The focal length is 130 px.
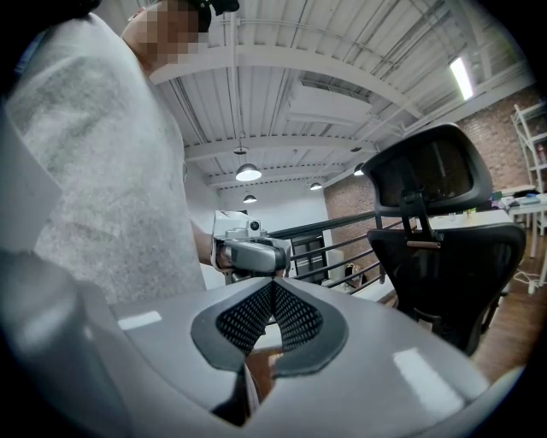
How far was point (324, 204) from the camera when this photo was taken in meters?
6.702

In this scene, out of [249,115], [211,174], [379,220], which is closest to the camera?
[379,220]

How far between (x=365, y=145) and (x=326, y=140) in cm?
157.1

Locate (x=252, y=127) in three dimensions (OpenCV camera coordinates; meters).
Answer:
(-0.448, -1.816, 2.325)

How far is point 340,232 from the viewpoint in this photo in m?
6.219

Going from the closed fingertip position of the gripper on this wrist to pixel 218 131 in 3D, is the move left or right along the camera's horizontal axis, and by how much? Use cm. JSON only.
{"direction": "left", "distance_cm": 112.7}

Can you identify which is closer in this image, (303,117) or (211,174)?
(303,117)

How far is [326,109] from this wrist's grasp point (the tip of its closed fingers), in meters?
2.563

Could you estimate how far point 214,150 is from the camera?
2.516 m

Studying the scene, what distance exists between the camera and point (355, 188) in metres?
4.835

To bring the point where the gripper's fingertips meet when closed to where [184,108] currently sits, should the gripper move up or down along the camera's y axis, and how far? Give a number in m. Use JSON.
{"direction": "up", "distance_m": 1.728}

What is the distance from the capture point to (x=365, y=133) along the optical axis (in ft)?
9.348

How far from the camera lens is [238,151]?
2238 mm

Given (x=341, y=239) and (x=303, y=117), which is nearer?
(x=303, y=117)

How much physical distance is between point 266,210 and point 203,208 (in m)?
3.008

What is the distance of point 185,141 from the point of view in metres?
2.192

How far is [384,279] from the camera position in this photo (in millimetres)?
1138

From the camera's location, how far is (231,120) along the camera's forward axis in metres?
2.019

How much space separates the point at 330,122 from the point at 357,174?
1741 millimetres

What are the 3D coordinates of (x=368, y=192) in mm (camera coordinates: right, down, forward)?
(3549, -864, 4207)

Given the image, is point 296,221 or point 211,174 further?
point 296,221

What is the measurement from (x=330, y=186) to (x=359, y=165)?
350.3cm

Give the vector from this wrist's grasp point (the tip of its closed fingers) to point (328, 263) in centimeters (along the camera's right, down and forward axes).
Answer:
(324.8, 277.5, 705.8)

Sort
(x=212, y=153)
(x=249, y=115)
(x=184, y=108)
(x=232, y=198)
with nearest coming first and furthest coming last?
(x=184, y=108)
(x=249, y=115)
(x=212, y=153)
(x=232, y=198)

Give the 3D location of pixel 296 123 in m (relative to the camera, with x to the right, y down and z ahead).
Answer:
(0.463, -1.972, 2.406)

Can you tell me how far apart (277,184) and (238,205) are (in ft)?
7.119

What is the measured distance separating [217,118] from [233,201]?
4267 mm
